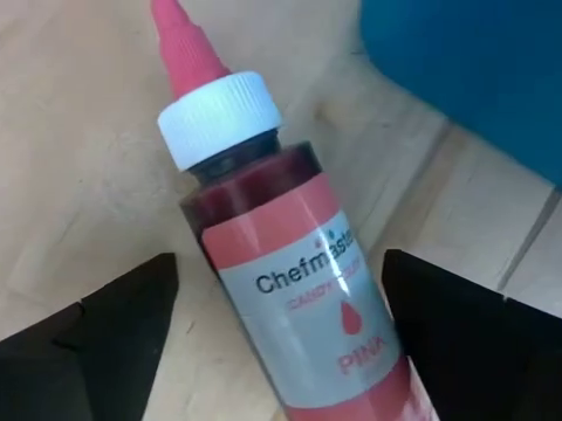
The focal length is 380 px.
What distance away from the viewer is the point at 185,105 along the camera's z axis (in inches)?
3.03

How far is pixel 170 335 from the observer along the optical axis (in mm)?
107

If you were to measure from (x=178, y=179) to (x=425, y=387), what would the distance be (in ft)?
0.264

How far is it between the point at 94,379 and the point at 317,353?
0.142 feet

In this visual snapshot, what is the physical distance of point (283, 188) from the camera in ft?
0.256

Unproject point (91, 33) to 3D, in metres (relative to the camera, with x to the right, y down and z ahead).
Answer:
(-0.051, -0.048, 0.098)

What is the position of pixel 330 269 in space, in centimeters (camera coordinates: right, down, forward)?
(1.0, 1.2, 8.0)

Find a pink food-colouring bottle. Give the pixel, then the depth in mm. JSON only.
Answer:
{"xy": [283, 263], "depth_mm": 78}

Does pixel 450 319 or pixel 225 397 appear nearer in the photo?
pixel 450 319

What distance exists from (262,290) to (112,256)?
0.162 ft

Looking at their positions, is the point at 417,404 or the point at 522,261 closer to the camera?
the point at 417,404

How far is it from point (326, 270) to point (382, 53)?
0.067 meters

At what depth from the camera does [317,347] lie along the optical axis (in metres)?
0.080

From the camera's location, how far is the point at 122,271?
0.339 ft

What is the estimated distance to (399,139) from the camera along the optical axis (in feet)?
0.379

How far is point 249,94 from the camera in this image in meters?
0.081

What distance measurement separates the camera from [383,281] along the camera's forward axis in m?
0.110

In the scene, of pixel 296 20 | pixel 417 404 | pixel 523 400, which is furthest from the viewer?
pixel 296 20
